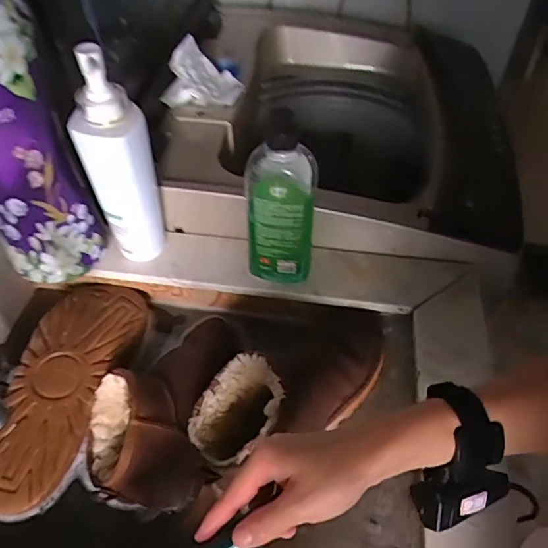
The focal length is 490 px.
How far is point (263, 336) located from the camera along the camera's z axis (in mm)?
622

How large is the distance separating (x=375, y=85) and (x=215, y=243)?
1.799ft

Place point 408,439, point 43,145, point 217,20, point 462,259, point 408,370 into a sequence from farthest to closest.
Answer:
1. point 217,20
2. point 462,259
3. point 408,370
4. point 43,145
5. point 408,439

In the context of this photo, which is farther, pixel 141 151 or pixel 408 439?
pixel 141 151

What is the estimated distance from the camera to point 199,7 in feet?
2.786

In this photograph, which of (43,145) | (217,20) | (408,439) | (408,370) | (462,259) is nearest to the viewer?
(408,439)

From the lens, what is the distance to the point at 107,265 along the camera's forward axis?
0.602m

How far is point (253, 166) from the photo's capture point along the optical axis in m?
0.472

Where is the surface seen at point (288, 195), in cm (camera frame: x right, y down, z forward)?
(1.5, -7.7, 48.0)

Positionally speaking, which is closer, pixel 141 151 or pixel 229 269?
pixel 141 151

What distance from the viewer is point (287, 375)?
522 mm

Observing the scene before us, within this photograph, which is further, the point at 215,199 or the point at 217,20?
the point at 217,20

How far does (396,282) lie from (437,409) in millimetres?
269

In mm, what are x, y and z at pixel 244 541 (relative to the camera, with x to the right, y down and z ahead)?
(-20, 178, 326)

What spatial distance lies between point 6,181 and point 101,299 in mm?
193

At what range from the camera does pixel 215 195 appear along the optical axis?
0.595 metres

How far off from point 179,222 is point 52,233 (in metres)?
0.160

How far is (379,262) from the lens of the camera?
2.026 ft

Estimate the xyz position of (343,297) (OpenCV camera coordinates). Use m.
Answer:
(0.082, 0.027, 0.576)

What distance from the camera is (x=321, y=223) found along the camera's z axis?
608 millimetres

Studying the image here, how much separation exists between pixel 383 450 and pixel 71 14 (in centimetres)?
49.7

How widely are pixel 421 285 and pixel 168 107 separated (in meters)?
0.439

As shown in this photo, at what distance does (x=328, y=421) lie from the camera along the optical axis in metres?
0.523
